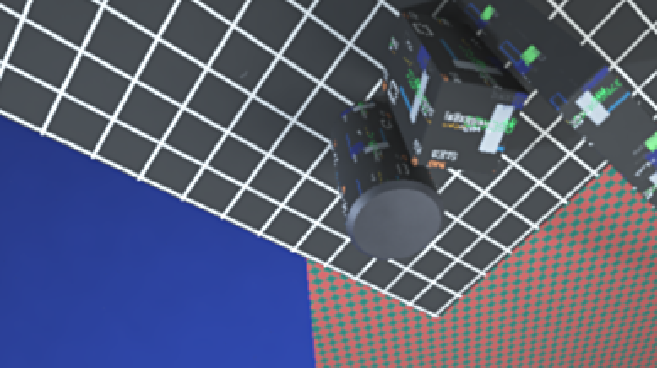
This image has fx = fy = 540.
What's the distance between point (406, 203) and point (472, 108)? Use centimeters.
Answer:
Around 7.2cm
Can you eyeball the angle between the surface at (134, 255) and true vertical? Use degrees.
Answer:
Around 0°
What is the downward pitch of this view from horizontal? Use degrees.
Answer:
Around 56°
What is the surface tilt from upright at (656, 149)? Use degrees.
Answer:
Around 90°
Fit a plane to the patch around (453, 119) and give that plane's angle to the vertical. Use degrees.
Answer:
Around 90°
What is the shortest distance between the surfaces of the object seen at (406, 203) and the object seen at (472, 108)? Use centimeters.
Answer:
Around 1.3cm
